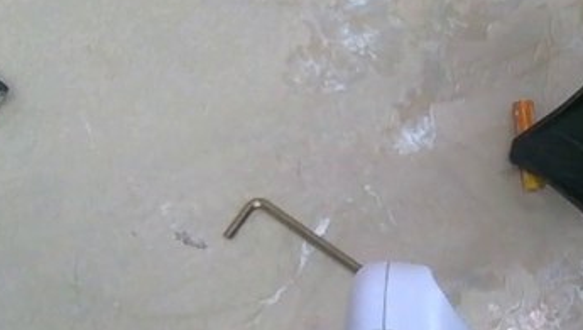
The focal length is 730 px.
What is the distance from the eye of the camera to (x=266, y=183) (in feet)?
1.040

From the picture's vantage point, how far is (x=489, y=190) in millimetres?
337

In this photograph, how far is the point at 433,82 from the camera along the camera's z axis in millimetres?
341

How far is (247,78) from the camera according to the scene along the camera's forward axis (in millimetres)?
324

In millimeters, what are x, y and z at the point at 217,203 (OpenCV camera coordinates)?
(-29, 16, 311)

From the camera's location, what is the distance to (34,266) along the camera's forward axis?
0.294 metres

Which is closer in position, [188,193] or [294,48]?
[188,193]

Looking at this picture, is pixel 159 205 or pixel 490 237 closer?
pixel 159 205

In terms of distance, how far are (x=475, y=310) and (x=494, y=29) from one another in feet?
0.455

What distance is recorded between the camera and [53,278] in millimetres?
294

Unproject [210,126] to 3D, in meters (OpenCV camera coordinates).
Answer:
(-0.031, -0.015, 0.317)

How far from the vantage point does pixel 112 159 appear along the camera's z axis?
30.7cm

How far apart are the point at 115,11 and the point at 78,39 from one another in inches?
0.73

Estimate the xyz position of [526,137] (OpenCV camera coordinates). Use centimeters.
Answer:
(10.8, -1.3, 32.5)

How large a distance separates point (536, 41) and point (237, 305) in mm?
196

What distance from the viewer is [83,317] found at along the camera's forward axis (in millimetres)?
293

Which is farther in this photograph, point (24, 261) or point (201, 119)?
point (201, 119)

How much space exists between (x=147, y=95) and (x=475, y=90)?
0.483ft

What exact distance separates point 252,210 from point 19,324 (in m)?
0.094

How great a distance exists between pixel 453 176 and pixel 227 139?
0.337 ft

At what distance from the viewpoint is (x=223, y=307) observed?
0.303 meters
